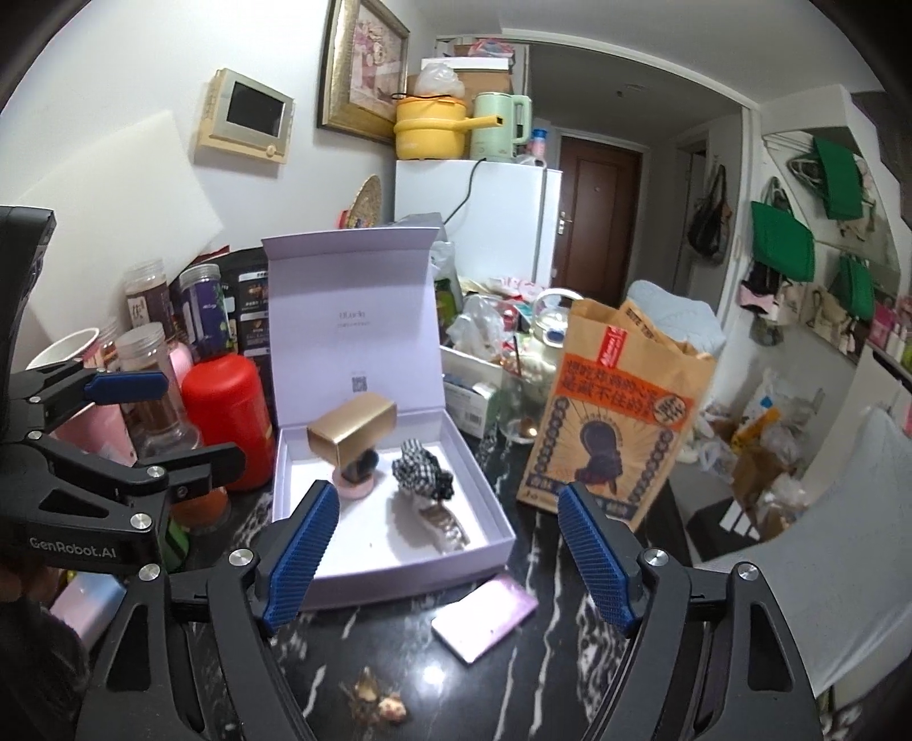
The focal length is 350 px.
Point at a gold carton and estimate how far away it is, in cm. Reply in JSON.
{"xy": [354, 428], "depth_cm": 34.6}
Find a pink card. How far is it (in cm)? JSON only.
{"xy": [485, 616], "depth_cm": 26.5}
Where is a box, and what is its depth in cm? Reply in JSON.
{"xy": [371, 530], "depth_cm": 35.6}
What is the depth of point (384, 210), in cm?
110.7
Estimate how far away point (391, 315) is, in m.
0.448
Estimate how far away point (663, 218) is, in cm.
259.3
